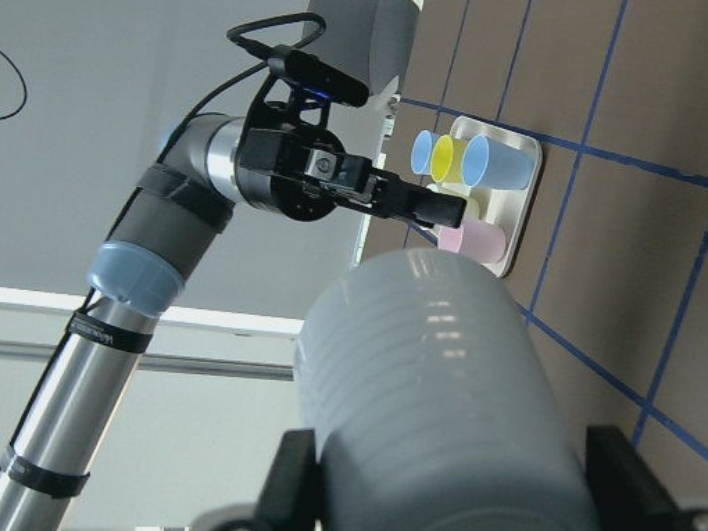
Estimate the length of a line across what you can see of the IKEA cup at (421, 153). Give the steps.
True size ≈ 7.7 cm
Edge pixels: (416, 173), (428, 131)
Apparent size = √((428 − 416)² + (173 − 131)²) = 44 px
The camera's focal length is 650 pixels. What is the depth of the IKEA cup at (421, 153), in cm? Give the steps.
Distance from the camera = focal length × true size / apparent size = 650 × 7.7 / 44 = 113.8 cm
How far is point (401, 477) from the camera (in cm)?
12.2
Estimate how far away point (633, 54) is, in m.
0.779
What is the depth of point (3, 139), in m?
2.157
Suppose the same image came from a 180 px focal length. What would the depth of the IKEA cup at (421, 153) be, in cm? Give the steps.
Distance from the camera = focal length × true size / apparent size = 180 × 7.7 / 44 = 31.5 cm
